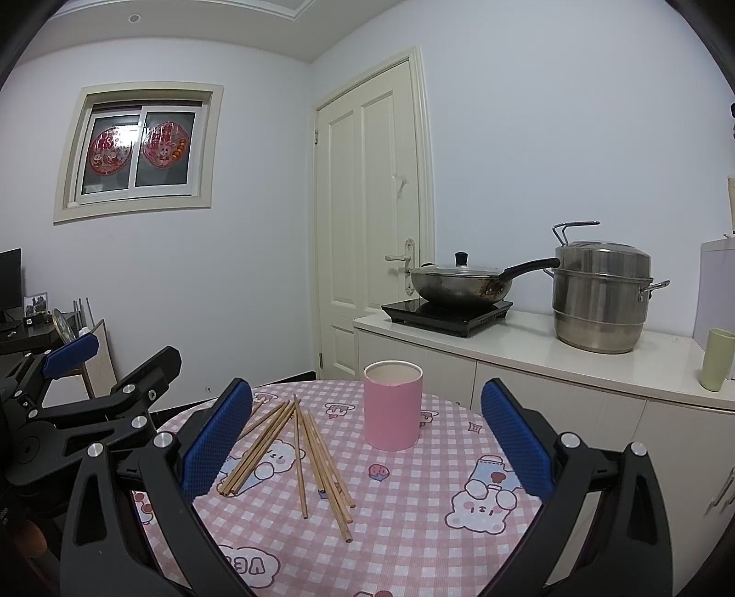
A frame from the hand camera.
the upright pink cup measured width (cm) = 7.7
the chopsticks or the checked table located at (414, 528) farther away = chopsticks
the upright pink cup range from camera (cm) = 33.8
